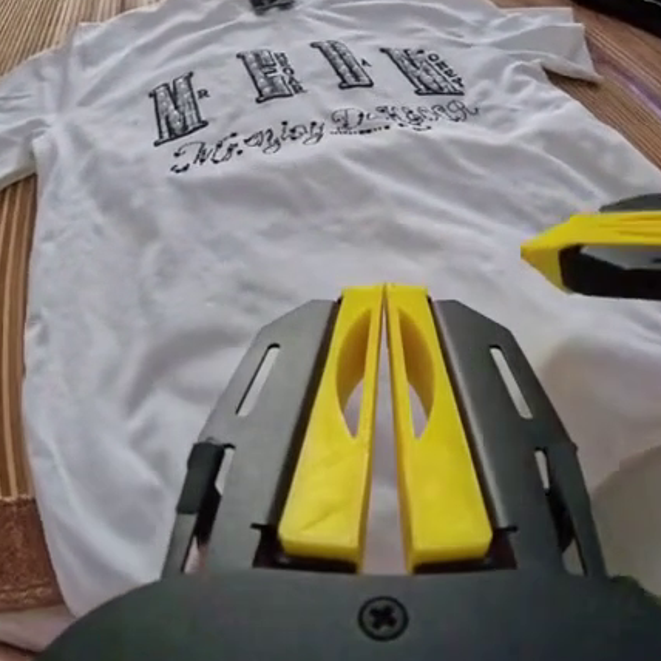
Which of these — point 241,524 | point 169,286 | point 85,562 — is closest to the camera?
point 241,524

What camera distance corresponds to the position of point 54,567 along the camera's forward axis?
0.730ft

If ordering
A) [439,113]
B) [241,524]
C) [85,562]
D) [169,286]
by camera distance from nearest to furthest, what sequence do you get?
[241,524] < [85,562] < [169,286] < [439,113]

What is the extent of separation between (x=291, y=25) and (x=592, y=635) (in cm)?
63.6

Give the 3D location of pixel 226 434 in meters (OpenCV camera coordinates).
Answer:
(-0.021, 0.020, 0.084)

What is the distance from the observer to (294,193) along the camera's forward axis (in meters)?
0.342

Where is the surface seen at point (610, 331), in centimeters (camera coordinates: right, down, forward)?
(20.0, 0.4, 27.1)

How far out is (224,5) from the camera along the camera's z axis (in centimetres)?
50.1

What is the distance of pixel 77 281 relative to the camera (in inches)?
12.28

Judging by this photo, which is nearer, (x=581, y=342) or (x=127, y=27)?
(x=581, y=342)

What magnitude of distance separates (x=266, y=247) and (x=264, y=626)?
29.3 cm

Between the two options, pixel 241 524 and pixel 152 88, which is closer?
pixel 241 524

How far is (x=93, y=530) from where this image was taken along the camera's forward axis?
23.3 cm

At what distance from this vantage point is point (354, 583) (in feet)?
0.179

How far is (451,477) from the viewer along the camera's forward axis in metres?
0.073

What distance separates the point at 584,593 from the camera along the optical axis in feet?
0.157

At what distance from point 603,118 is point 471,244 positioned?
325 mm

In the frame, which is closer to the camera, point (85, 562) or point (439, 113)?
point (85, 562)

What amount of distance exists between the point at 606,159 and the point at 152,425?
18.23 inches

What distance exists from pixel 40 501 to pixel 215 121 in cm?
36.0

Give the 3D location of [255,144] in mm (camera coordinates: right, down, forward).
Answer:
(-72, -169, 375)

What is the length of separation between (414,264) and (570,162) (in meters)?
0.217

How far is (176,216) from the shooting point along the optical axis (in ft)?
1.104
